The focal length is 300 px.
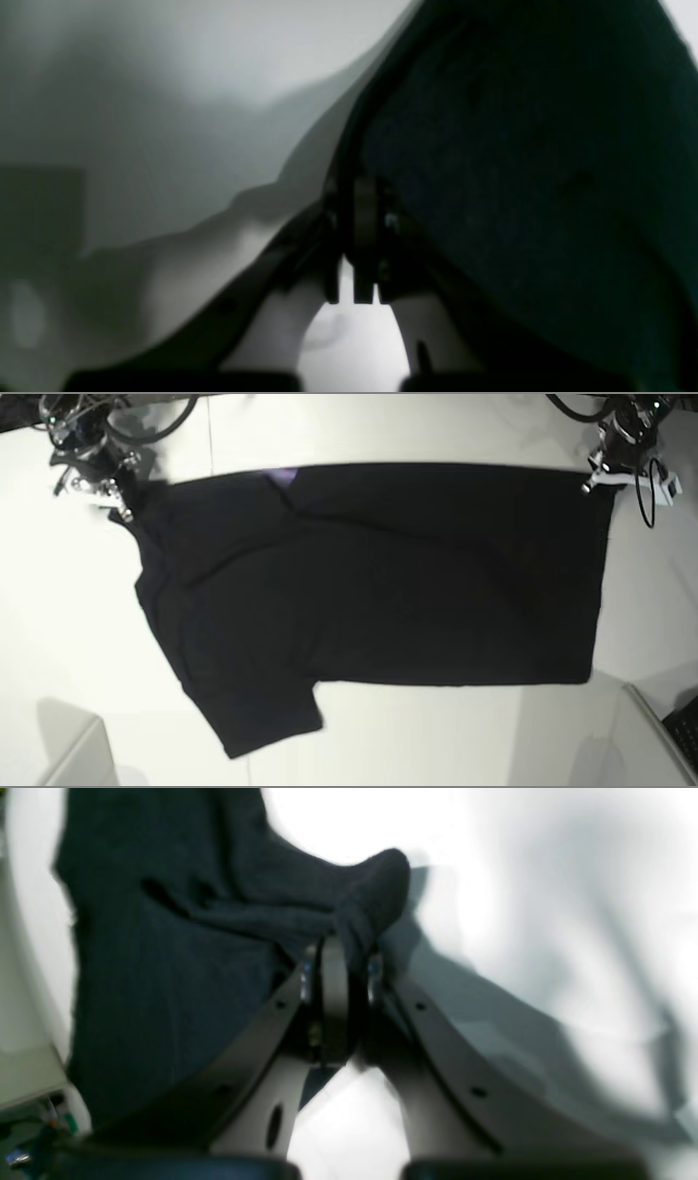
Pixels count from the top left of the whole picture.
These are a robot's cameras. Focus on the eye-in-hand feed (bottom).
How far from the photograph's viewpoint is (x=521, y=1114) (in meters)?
0.053

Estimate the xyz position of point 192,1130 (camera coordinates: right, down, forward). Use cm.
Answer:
(-2.5, 2.4, 4.8)

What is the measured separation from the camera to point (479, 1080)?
0.060 m

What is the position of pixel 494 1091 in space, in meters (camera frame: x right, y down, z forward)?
(0.028, 0.021, 0.058)

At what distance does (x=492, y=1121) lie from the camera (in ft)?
0.167

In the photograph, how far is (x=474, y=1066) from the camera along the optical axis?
6.3 centimetres

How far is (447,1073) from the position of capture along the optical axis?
6.1 centimetres

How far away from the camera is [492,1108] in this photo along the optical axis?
0.054m

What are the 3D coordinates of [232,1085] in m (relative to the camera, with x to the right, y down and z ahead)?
(-0.023, 0.020, 0.058)

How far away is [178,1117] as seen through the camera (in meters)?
0.051

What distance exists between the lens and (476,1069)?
0.207 feet

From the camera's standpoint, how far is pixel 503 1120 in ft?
0.169
